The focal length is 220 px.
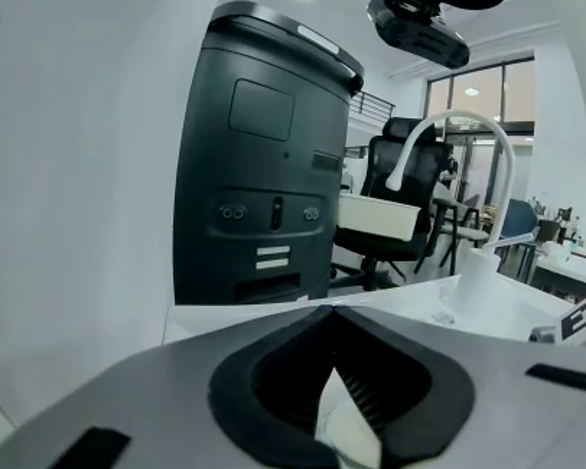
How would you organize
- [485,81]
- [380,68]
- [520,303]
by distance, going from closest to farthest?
[520,303] < [485,81] < [380,68]

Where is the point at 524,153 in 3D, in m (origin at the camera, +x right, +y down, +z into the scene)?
(4.539, -1.461, 2.636)

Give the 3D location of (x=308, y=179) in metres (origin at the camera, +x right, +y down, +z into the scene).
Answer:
(0.039, -0.148, 0.575)

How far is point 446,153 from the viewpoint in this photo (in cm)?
97.4

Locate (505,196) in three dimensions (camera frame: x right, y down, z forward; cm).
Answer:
(33.9, -4.9, 24.6)

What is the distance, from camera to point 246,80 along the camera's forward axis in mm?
414

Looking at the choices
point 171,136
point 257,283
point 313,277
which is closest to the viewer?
point 171,136

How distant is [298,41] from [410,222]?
0.731m

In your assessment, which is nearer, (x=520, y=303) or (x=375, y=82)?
(x=520, y=303)

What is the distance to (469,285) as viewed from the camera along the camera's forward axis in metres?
0.285

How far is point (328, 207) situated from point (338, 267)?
768mm

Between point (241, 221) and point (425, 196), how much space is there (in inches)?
39.40

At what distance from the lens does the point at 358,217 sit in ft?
2.801

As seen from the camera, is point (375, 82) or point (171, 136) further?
point (375, 82)

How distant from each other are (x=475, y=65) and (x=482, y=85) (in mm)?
559

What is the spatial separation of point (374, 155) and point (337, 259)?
29.15 inches

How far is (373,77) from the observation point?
16.131 feet

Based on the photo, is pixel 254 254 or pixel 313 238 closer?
pixel 254 254

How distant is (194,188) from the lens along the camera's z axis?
0.453m

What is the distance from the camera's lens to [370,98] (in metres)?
5.187

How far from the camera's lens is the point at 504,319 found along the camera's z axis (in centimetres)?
26.9

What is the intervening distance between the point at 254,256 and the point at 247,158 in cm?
24.0

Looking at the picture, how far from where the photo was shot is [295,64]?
443 millimetres
